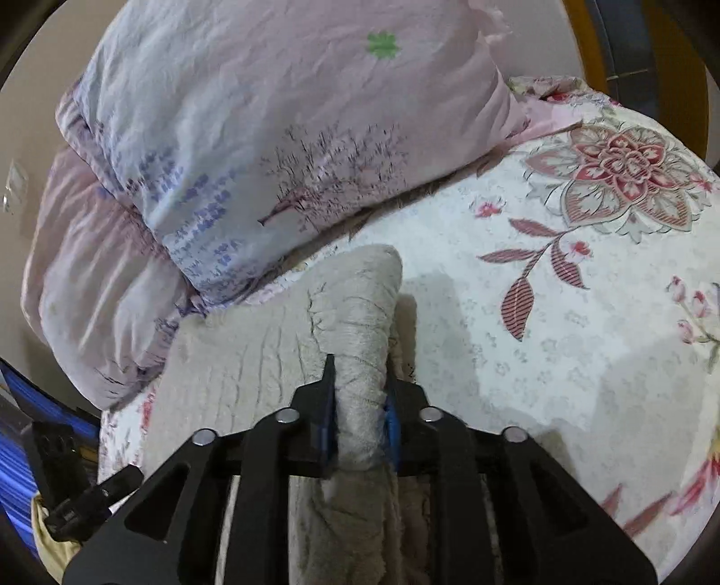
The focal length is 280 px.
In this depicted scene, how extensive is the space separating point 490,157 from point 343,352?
0.216 m

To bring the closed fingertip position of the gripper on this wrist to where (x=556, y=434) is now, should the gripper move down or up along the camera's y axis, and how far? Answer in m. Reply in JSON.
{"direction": "down", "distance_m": 0.027}

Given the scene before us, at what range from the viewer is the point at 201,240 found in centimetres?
23.3

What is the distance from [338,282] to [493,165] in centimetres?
17.4

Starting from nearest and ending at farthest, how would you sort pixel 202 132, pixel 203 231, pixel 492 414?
1. pixel 492 414
2. pixel 202 132
3. pixel 203 231

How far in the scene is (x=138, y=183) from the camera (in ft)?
0.638

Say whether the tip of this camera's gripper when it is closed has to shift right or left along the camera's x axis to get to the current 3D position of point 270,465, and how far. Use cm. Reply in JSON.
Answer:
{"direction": "left", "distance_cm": 2.3}

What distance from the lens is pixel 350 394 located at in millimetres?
95

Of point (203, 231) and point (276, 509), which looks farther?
point (203, 231)

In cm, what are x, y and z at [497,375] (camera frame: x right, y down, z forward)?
(6.9, 4.1, 12.1)

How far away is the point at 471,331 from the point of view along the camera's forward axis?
0.469 ft

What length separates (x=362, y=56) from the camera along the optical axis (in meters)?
0.136

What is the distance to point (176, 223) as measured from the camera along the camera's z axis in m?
0.222

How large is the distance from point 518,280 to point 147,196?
0.322 m

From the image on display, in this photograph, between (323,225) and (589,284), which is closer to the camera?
(589,284)

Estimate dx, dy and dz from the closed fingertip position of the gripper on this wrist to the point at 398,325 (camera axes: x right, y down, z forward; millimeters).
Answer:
(24, -16, 43)

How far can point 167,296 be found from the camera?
10.82 inches

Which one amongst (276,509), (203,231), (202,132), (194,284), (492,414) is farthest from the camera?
(194,284)

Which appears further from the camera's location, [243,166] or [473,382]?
[243,166]

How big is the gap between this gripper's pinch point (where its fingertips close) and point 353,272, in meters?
0.052

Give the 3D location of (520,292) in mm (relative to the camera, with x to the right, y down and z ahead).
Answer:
(91, 0, 137)

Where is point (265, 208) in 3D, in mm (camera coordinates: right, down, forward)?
(-80, -72, 218)

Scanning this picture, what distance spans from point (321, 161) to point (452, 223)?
110 millimetres

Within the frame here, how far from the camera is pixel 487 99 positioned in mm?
172

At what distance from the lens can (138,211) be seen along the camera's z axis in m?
0.244

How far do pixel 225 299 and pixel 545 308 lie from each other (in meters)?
0.301

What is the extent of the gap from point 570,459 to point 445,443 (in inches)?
3.09
